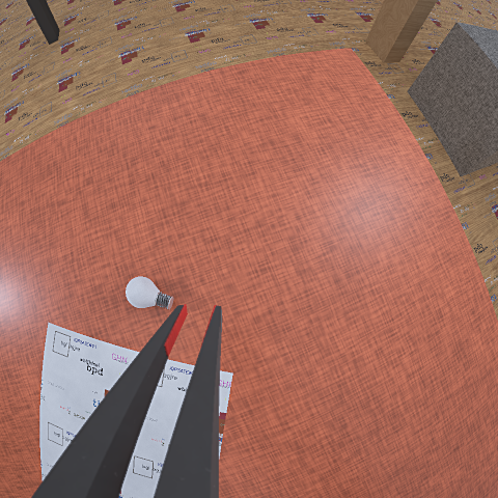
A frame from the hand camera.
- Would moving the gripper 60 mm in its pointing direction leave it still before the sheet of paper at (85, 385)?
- Yes.
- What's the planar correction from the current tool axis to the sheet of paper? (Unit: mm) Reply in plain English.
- Translate 166 mm left and 154 mm down.
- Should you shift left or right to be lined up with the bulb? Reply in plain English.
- Left, I think.
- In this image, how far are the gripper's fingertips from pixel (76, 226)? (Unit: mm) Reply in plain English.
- 260 mm, roughly.
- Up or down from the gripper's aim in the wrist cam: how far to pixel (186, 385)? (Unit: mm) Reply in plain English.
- I'd say 151 mm down.
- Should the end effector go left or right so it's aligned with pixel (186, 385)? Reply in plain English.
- Going by the photo, left.
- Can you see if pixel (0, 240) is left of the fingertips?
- Yes.
